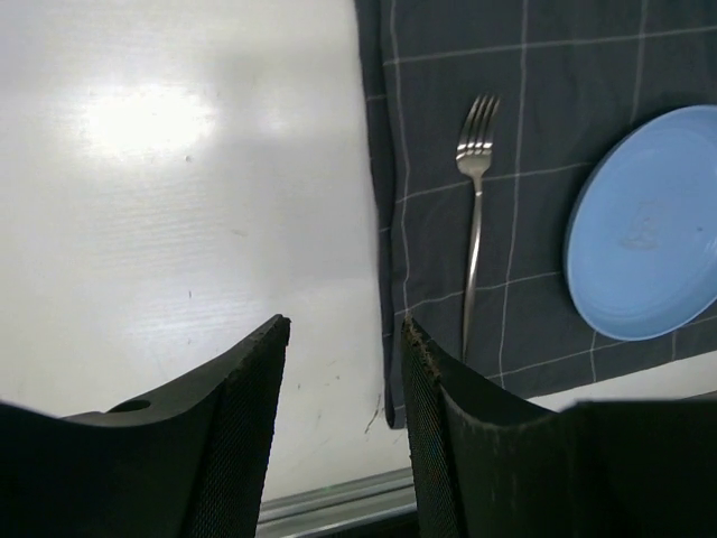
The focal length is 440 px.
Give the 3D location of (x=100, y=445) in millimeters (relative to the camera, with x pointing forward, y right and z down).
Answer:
(45, -27, 18)

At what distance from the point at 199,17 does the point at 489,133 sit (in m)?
0.202

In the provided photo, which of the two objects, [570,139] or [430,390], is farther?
[570,139]

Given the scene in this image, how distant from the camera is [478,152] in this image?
318 mm

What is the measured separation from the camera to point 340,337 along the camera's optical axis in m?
0.349

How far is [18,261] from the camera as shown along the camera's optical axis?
0.896 feet

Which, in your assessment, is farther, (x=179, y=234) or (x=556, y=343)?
(x=556, y=343)

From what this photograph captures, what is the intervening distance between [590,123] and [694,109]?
78 mm

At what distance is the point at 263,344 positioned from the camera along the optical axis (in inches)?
4.52

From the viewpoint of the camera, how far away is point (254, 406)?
10.1cm

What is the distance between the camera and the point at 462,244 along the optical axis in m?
0.342

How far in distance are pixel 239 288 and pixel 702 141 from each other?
1.285 ft

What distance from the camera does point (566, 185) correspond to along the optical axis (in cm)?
34.5

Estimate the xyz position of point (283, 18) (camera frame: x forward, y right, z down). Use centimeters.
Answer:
(26.3, -4.5, -15.4)

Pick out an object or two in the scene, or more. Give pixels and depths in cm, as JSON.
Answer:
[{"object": "fork", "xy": [475, 213], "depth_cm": 33.2}]

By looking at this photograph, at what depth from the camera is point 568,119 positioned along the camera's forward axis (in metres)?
0.327

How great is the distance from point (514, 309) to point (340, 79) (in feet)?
0.772

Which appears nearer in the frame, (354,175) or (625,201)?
(354,175)
